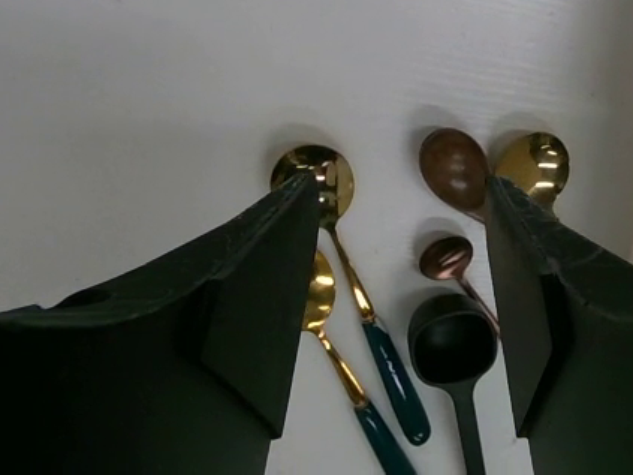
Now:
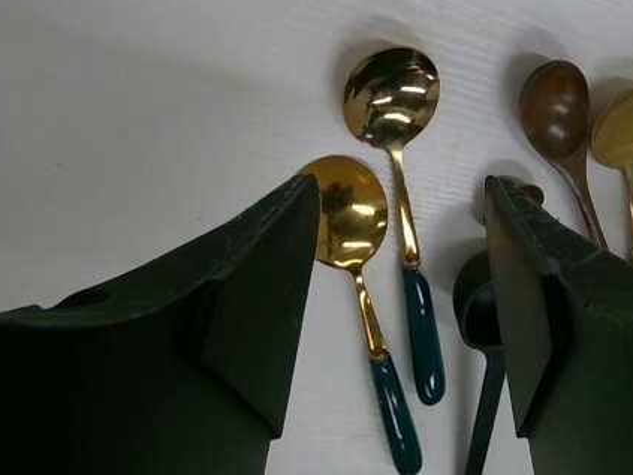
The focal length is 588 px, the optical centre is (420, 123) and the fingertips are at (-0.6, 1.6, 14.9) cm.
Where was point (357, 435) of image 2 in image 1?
out of view
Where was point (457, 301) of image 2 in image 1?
[411, 349]
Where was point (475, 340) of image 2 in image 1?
[435, 379]
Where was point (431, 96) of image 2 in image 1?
[349, 177]
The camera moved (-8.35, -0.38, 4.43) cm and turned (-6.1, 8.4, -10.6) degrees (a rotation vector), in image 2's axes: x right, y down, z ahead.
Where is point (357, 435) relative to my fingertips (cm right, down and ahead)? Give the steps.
In image 1: out of view, so can't triangulate
Depth by eye: about 29.6 cm
Right of the camera = (x - centre x) * depth / focal length = (357 - 420) * 29.6 / 588 = -3.2 cm
Down from the camera = (y - centre y) * depth / focal length = (435 - 123) * 29.6 / 588 = 15.7 cm
Offset = (right, down, depth) - fingertips = (-3.2, 15.7, 29.6) - (-0.6, 1.6, 14.9) = (-2.6, 14.1, 14.7) cm
Between the fingers? no
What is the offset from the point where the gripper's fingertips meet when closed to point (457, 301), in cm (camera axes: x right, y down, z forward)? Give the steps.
In image 1: (411, 349)
Lens distortion: small
Corrected for the turn = (411, 349) rotated by (6.1, -8.4, 10.6) degrees = (291, 270)
Shift in x = 291 - 457 = -166 px
Pixels from centre = 291 - 420 = -129 px
Depth = (focal length * move right - pixels from centre * move ahead) / shift = (588 * (-8.35) - (-129) * 4.43) / (-166) = (-4909.8 - (-571.47)) / (-166) = -4338.33 / (-166) = 26.1 cm
Right of the camera = (x - centre x) * depth / focal length = (457 - 420) * 26.1 / 588 = 1.6 cm
Down from the camera = (y - centre y) * depth / focal length = (301 - 123) * 26.1 / 588 = 7.9 cm
Offset = (right, down, depth) - fingertips = (1.6, 7.9, 26.1) - (-0.6, 1.6, 14.9) = (2.2, 6.3, 11.2) cm
Between the fingers? no
